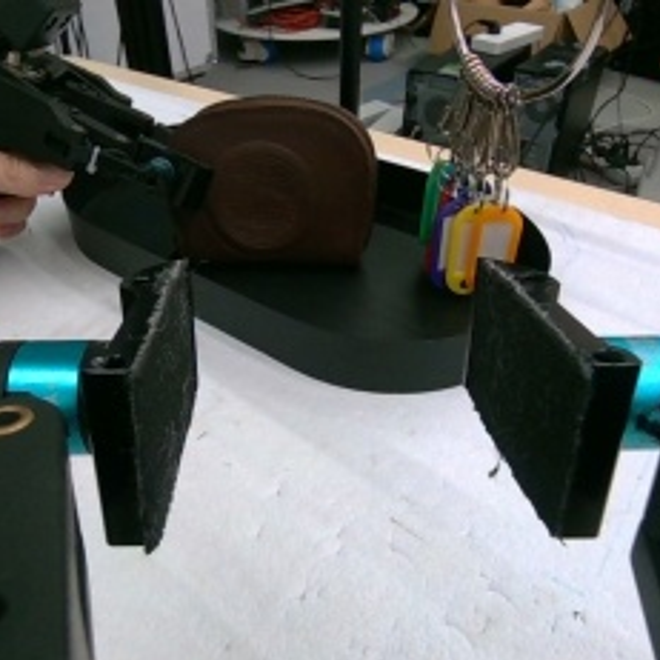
Planning a pinch grasp on the brown pouch: how wide is it? -> around 81 mm
